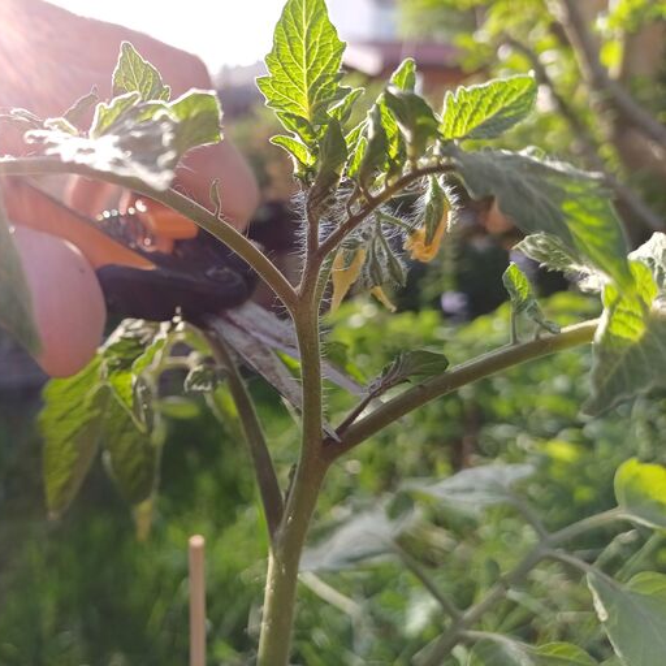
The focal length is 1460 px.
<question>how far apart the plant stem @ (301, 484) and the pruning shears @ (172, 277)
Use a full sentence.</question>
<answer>The segment joining the plant stem @ (301, 484) and the pruning shears @ (172, 277) has a length of 87mm.</answer>
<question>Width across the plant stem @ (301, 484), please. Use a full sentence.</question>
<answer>From the image, the width of the plant stem @ (301, 484) is estimated at 6mm.</answer>
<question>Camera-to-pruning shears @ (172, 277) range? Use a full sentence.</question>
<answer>The camera sees the pruning shears @ (172, 277) at a depth of 378mm.</answer>
